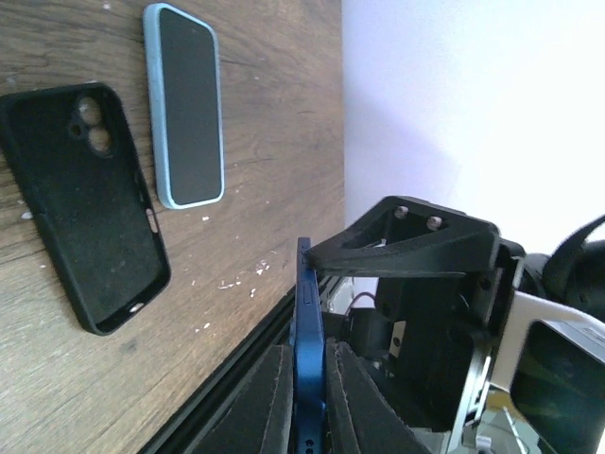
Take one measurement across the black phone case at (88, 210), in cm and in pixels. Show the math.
Real span ≈ 15.1 cm
Edge pixels: (50, 89), (124, 322)
Apparent span = √((124 - 50)² + (322 - 89)²) = 244 px
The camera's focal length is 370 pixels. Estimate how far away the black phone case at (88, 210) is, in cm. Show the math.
Distance from the camera = focal length · real span / apparent span = 370 · 15.1 / 244 = 22.9 cm
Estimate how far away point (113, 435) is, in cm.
26.3
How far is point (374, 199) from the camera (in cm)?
82.1
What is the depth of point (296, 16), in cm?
50.4
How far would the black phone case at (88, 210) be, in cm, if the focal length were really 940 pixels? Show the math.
Distance from the camera = focal length · real span / apparent span = 940 · 15.1 / 244 = 58.2 cm
